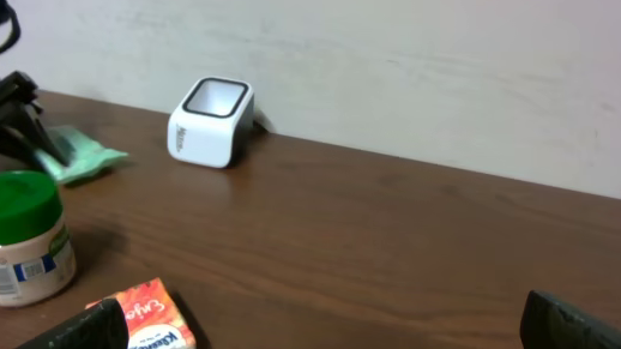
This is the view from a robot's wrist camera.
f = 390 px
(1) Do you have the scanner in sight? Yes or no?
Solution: Yes.
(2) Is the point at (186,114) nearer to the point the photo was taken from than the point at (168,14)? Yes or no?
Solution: Yes.
